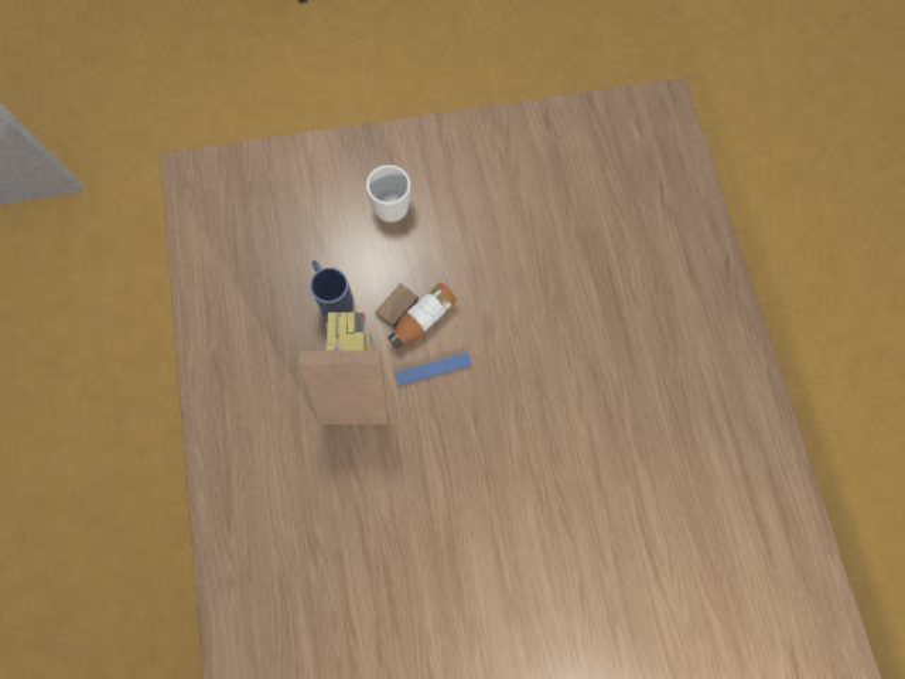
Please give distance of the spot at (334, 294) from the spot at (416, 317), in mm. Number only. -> 171
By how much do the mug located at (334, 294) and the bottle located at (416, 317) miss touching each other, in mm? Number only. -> 89
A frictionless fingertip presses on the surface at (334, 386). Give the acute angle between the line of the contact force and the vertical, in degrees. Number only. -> 74
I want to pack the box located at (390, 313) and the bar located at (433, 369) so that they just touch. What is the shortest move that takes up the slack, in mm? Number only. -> 84
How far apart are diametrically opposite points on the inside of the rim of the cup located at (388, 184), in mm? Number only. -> 72
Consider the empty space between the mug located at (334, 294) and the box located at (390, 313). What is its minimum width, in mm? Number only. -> 43
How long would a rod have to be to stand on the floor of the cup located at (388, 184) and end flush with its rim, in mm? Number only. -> 80
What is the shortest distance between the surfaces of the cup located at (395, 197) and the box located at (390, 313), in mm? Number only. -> 130
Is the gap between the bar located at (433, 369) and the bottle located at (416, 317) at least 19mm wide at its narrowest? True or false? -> true
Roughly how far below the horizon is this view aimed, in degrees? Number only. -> 75
